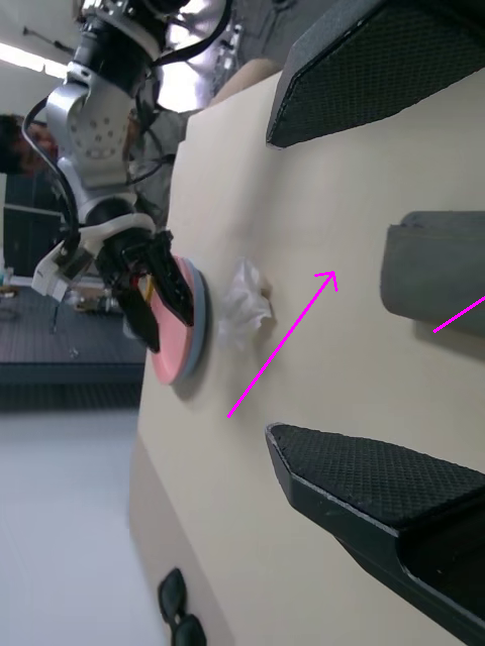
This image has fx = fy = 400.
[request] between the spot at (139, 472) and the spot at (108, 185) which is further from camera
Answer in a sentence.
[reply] That's the spot at (139, 472).
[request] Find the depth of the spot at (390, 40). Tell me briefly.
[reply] Looks like 6.3 centimetres.
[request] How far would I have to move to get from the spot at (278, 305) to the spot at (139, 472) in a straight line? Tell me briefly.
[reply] Close to 58.1 centimetres.
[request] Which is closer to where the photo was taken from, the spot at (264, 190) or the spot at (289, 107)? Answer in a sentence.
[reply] That would be the spot at (289, 107).
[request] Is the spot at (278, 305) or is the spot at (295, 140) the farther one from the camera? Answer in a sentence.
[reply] The spot at (278, 305) is further.
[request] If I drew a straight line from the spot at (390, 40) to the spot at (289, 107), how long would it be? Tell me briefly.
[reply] Around 2.6 centimetres, point to point.
